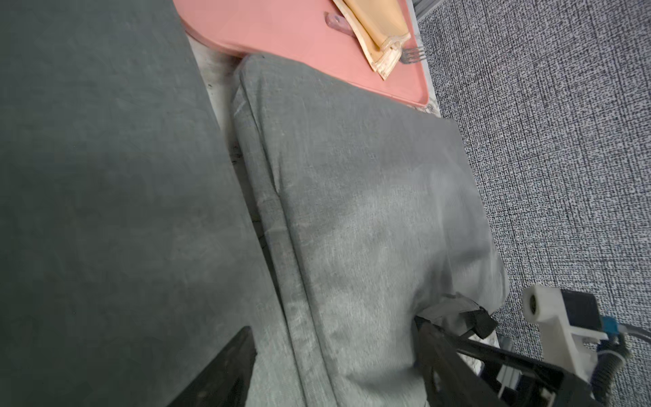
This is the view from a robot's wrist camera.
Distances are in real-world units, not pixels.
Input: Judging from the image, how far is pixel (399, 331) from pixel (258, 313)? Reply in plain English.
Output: The distance is about 11.2 cm.
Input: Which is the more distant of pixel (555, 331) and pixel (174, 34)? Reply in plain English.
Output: Pixel (555, 331) is the more distant one.
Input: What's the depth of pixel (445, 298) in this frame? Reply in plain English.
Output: The depth is 22.8 cm.
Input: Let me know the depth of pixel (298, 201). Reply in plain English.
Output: 14.2 cm, roughly.
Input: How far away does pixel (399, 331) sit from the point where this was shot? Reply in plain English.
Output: About 17.5 cm.
